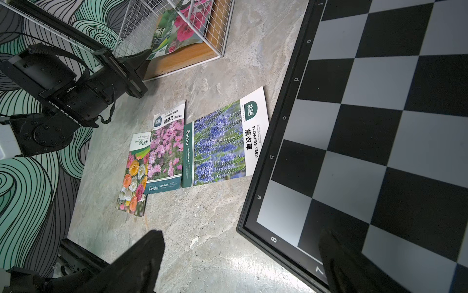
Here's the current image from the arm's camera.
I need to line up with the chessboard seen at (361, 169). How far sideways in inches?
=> The lateral offset of the chessboard seen at (361, 169) from the gripper fingertips is 3.6 inches right.
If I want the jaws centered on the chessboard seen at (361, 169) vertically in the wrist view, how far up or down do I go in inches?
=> To bring the jaws onto the chessboard seen at (361, 169) vertically in the wrist view, the gripper should travel 0.7 inches up.
